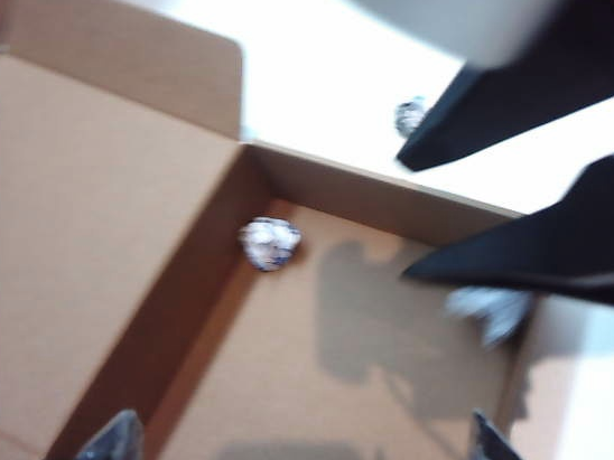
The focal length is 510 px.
(1) How far from the camera would you say the box at x=317, y=376 is?
Options: 56.9 centimetres | 15.4 centimetres | 29.6 centimetres | 8.0 centimetres
Solution: 29.6 centimetres
